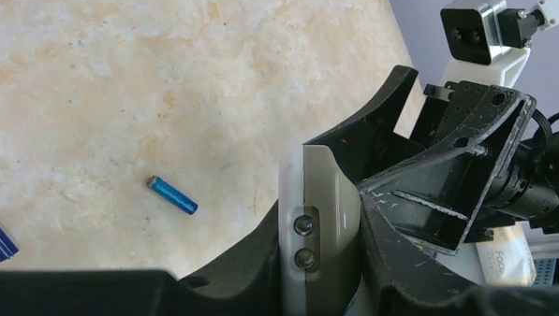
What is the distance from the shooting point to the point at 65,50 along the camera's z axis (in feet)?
0.97

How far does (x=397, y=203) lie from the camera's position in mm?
219

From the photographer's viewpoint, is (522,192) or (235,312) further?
(522,192)

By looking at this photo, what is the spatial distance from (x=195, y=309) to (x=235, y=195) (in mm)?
333

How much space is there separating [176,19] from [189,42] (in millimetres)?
22

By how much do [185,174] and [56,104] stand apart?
4.07 inches

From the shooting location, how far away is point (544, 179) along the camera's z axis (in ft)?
0.90

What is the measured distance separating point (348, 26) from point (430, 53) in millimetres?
235

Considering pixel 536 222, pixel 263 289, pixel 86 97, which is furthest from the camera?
pixel 536 222

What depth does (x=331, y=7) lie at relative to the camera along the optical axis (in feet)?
1.84

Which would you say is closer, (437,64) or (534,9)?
(534,9)

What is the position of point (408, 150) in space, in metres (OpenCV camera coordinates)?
(0.095, -0.006, 0.287)

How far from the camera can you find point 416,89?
0.71 m

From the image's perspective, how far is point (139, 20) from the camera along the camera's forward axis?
0.34m

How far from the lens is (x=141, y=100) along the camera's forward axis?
32.7 centimetres

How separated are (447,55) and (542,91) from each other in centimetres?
17.7

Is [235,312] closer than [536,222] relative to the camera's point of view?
Yes

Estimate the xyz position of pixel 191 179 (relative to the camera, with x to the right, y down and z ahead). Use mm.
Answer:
(-71, 18, 343)

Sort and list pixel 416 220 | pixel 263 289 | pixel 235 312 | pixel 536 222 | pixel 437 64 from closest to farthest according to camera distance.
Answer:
pixel 235 312
pixel 263 289
pixel 416 220
pixel 536 222
pixel 437 64

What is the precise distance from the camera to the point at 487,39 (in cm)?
24.6

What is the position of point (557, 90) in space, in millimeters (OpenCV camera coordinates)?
(476, -116, 638)

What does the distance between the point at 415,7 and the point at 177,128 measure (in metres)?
0.56

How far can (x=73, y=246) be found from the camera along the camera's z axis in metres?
0.27
